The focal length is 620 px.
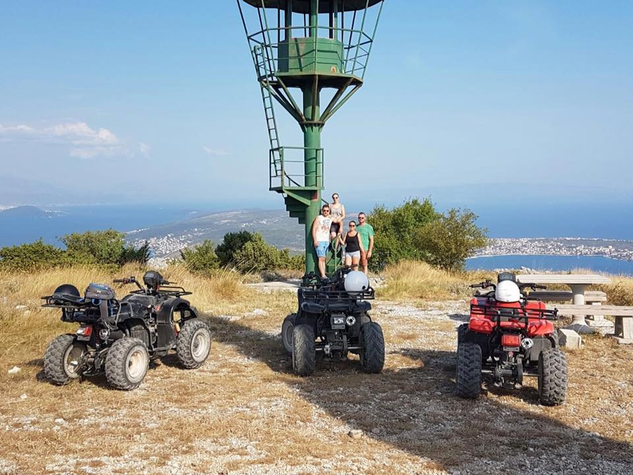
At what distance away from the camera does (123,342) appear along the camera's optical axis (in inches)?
296

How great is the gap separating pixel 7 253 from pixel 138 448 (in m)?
15.6

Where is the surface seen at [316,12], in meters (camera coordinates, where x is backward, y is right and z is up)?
(-16.56, -0.01, 6.00)

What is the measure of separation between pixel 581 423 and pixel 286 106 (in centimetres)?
1261

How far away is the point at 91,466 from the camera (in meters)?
5.20

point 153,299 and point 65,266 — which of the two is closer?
point 153,299

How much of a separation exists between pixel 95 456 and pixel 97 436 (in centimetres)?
51

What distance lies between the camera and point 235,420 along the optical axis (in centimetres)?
641

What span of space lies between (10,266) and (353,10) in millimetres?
12069

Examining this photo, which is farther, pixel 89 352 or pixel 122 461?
pixel 89 352

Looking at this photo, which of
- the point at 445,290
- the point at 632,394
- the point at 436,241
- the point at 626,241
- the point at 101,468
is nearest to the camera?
the point at 101,468

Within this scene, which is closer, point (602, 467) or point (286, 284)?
point (602, 467)

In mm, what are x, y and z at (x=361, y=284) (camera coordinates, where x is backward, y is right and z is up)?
(-8469, 608, -635)

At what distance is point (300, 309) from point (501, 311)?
2921 mm

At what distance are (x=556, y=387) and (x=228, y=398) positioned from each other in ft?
12.2

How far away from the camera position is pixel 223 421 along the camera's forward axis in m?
6.37

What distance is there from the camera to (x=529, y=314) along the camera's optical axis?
716 cm

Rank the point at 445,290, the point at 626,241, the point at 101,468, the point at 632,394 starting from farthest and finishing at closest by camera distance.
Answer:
the point at 626,241, the point at 445,290, the point at 632,394, the point at 101,468

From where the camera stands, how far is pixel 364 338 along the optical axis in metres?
8.32

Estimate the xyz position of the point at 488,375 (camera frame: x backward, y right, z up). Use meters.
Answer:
(-7.64, 2.13, -1.69)

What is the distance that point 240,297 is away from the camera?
15.1 meters

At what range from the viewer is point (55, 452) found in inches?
217

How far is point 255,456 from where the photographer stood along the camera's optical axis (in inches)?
214
